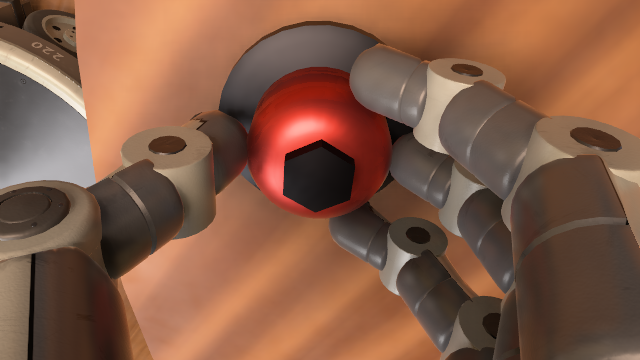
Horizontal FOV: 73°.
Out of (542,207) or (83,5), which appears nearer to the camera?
(542,207)

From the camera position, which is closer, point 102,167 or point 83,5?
point 83,5

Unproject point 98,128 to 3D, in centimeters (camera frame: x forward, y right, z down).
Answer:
(18.0, -9.2, -2.1)

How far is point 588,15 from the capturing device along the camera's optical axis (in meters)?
0.152

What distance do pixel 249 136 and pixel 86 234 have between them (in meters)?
0.065

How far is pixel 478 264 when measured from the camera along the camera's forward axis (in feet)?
0.726

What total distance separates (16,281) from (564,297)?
91 millimetres

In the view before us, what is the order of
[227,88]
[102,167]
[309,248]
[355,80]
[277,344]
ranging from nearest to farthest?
1. [355,80]
2. [227,88]
3. [102,167]
4. [309,248]
5. [277,344]

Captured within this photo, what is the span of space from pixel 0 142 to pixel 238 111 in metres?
0.792

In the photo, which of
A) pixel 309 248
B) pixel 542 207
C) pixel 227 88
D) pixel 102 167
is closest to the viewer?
pixel 542 207

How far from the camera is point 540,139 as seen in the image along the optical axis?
3.47 inches

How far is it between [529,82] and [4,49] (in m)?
0.777

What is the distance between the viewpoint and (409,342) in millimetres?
258

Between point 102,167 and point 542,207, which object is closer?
point 542,207

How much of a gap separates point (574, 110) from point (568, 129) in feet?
0.315

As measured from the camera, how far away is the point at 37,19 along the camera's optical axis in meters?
0.785

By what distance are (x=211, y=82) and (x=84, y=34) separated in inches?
1.87

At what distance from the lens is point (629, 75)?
0.164m

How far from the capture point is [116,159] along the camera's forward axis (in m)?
0.188

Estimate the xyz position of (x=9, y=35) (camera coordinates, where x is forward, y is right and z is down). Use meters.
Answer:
(0.696, -0.497, -0.231)

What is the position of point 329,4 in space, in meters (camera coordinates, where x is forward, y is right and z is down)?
(0.151, 0.003, -0.061)

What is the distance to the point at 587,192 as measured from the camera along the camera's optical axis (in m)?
0.072

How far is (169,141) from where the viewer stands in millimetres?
129
